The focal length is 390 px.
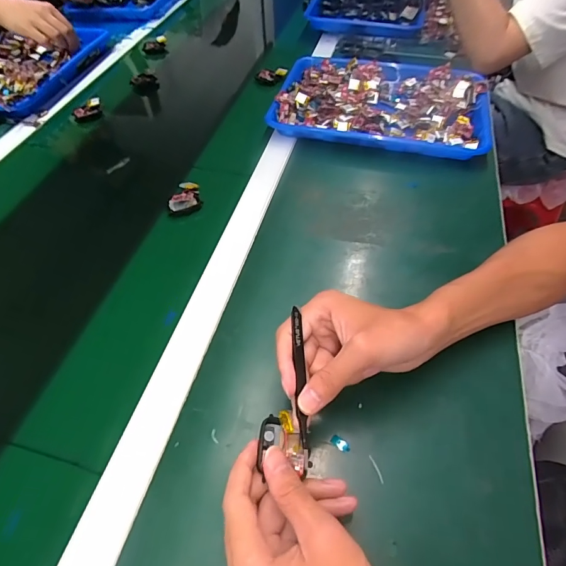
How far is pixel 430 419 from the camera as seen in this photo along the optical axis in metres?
0.336

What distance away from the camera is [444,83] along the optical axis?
0.655 metres

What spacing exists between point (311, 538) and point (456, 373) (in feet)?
0.663

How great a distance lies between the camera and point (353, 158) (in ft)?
1.906

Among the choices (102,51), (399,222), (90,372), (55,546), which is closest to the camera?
(55,546)

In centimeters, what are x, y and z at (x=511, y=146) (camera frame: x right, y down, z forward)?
(52.1, -31.1, 88.1)

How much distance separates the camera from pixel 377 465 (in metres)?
0.319

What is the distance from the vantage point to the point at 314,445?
330 millimetres

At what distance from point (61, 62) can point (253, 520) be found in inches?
34.02

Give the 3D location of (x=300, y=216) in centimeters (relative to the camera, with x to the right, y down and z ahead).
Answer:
(2.3, -8.4, 49.1)

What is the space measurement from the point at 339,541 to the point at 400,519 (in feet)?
0.287

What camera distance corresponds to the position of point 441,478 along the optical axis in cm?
31.0

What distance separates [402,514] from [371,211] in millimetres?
342

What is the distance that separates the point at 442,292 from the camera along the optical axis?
0.338 m

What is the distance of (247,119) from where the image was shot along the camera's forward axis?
596 millimetres

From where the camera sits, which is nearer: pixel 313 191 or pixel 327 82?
pixel 313 191

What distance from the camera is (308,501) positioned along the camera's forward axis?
24.7 centimetres

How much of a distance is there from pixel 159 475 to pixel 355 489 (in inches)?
6.25

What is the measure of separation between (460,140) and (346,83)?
0.720 feet

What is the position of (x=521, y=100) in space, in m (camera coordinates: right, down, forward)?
(0.542, -0.414, 0.880)

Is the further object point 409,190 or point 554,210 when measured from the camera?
point 554,210

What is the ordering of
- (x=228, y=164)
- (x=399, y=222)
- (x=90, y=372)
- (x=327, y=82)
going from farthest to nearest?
(x=327, y=82) > (x=228, y=164) > (x=399, y=222) > (x=90, y=372)

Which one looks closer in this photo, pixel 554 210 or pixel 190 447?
pixel 190 447
